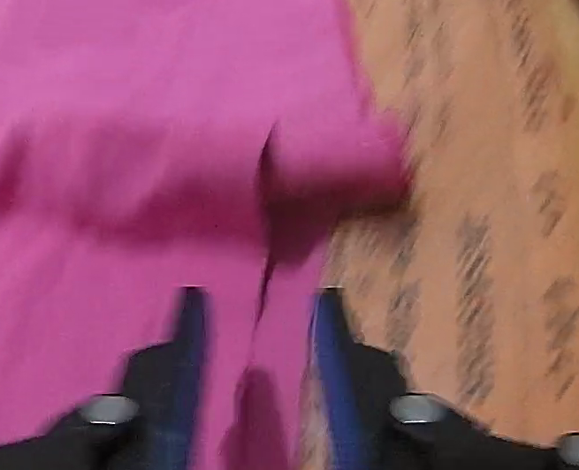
Q: Distance of the point at (x=574, y=210) from camera < 96 mm? Answer yes or no.
A: no
Q: Measured from the camera, is the point at (x=371, y=427) farther than the point at (x=165, y=198)? Answer yes or no.
A: no
Q: The point at (x=232, y=163) is how far from the camera (mm)? A rough figure will do.
A: From the viewpoint of this photo, the point at (x=232, y=163) is 156 mm away.
Q: Need depth of the point at (x=174, y=193) from the camera. Measure in mm. A rough figure will do.
A: The depth at the point at (x=174, y=193) is 160 mm.
Q: How far off is the point at (x=384, y=19) from whoever took this picture (mm)? A rough figure will do.
A: From the lens, the point at (x=384, y=19) is about 227 mm away.
Q: Find the distance between the point at (x=247, y=155) and the camera. Measure in mm. A rough figure will do.
A: The point at (x=247, y=155) is at a depth of 155 mm.
Q: What is the true 3D distance from the point at (x=371, y=427) to the point at (x=574, y=210) (mm)? A rough figure will do.
A: The distance separating the point at (x=371, y=427) and the point at (x=574, y=210) is roughly 141 mm.
